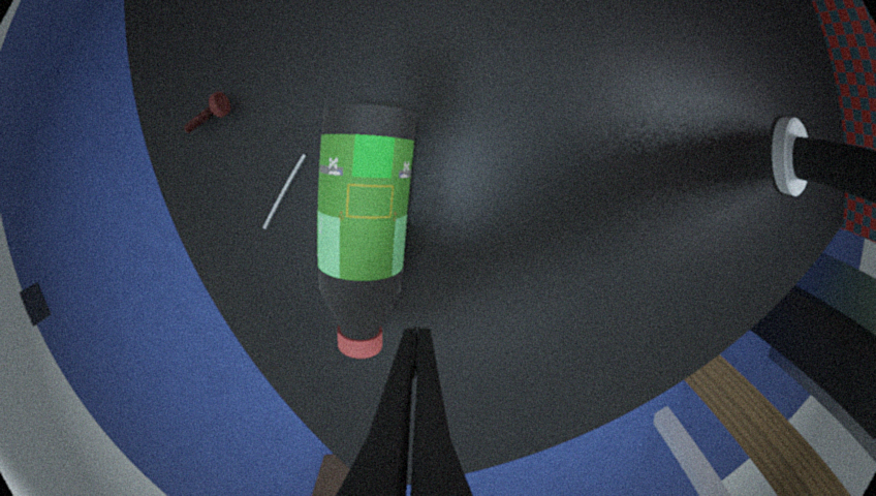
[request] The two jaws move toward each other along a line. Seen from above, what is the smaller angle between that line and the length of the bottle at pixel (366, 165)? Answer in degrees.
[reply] 83
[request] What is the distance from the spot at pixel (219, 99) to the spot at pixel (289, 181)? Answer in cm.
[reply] 8.3
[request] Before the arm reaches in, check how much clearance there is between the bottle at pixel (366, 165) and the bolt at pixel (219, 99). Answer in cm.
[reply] 8.7
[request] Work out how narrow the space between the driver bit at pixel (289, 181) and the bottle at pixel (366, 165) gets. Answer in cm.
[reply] 2.6
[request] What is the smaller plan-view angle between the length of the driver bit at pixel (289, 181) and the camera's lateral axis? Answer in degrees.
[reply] 52
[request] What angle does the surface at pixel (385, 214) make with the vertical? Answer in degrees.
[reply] 49
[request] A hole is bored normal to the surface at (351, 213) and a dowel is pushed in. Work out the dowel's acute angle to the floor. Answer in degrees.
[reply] 89
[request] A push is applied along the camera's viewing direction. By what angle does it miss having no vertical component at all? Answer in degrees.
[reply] 73
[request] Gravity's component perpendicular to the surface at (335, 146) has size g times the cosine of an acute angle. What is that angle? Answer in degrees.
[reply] 26
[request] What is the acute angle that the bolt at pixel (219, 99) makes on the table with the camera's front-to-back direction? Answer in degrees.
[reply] 73
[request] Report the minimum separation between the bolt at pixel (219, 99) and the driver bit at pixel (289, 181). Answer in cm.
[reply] 6.9
